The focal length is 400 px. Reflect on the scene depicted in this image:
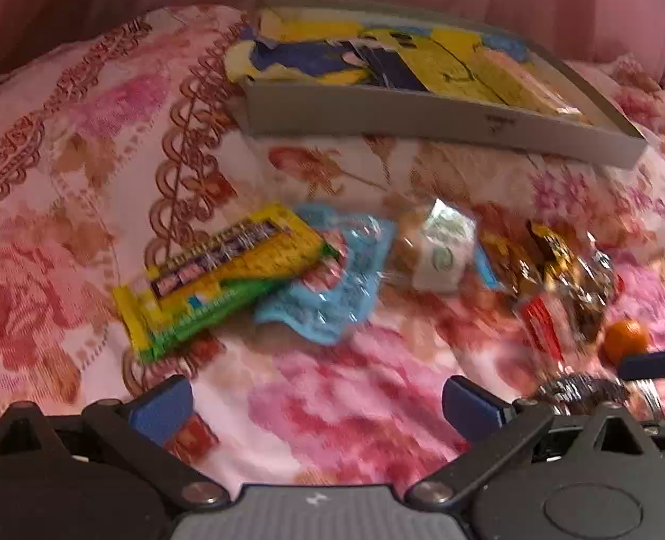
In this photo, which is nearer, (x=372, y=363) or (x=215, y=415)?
(x=215, y=415)

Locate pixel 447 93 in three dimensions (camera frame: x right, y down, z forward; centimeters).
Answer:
(9.9, -15.1, 30.2)

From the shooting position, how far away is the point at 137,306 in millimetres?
177

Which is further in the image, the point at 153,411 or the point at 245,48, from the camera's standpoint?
the point at 245,48

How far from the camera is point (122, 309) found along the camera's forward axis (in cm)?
17.4

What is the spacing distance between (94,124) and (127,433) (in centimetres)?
23.3

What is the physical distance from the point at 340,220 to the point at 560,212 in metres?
0.184

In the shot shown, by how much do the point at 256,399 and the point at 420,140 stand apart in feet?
0.641

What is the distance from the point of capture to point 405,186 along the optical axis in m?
0.249

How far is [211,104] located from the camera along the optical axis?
0.233m

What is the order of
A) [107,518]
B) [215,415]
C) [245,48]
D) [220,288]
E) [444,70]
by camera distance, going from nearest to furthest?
[107,518] < [215,415] < [220,288] < [245,48] < [444,70]

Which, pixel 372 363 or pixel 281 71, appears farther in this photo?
pixel 281 71

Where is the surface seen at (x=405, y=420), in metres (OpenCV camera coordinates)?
(0.035, 0.070, 0.172)

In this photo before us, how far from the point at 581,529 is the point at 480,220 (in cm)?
24.2

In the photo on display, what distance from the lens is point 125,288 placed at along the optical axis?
18.4 cm

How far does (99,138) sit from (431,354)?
0.248m

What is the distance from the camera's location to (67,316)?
162 mm

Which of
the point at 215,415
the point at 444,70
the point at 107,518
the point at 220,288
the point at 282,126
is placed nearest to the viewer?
the point at 107,518

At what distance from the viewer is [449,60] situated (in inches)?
14.19

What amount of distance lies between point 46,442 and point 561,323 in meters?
0.248

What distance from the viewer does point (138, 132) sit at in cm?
22.0

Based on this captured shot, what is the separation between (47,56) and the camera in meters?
0.327

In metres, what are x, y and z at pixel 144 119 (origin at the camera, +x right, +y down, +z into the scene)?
(-0.122, -0.100, 0.223)
